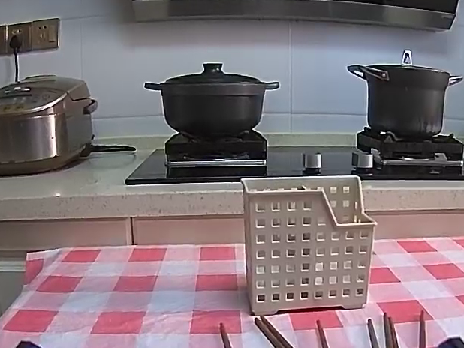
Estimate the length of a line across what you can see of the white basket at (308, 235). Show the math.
Actual size ≈ 14.5 cm
Opposite edges: (244, 247), (371, 241)
Size in the image = √((371 - 244)² + (247 - 241)²) = 127 px
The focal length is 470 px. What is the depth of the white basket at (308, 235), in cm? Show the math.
Depth = focal length · actual size / size in the image = 470 · 14.5 / 127 = 53.7 cm
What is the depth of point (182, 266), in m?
0.690
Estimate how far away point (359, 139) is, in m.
1.132
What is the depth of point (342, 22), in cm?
125.1
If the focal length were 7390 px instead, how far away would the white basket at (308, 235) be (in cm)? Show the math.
Depth = focal length · actual size / size in the image = 7390 · 14.5 / 127 = 843.7 cm
